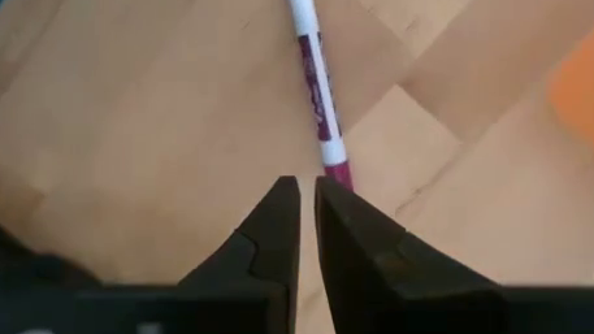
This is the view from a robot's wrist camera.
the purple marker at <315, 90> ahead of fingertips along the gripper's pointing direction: 9 cm
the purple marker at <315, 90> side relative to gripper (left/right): Right
